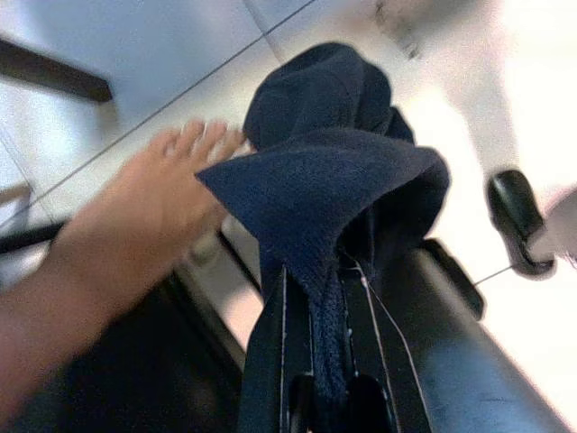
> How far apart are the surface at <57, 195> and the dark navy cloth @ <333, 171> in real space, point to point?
about 850 mm
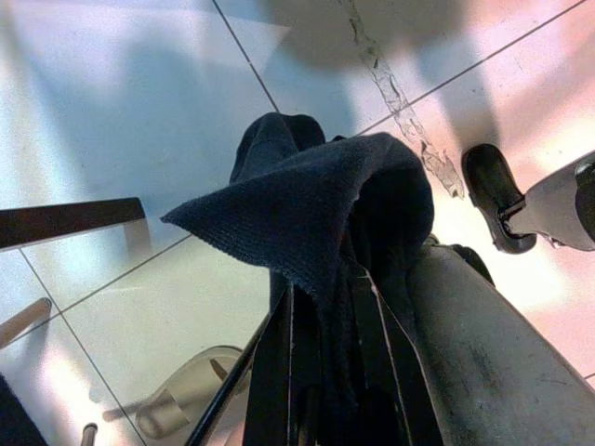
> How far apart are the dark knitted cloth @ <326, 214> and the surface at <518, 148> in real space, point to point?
about 668 mm
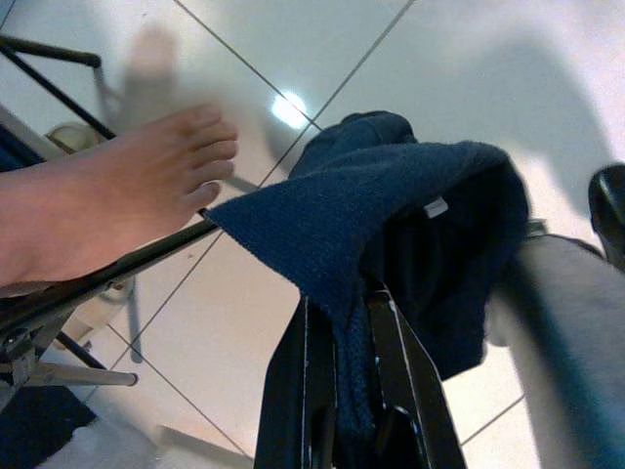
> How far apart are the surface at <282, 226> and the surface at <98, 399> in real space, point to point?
about 1155 mm
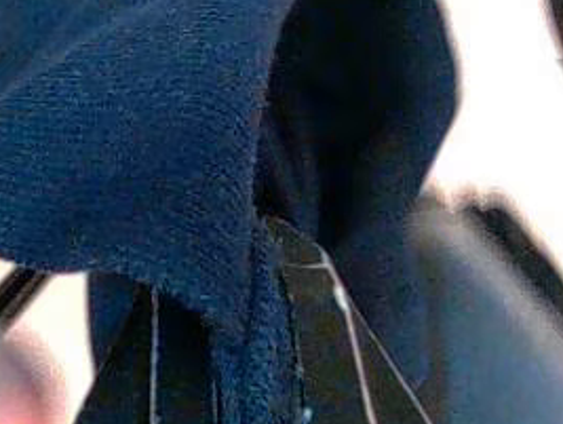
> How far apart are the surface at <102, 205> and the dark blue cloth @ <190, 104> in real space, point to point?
about 14 mm
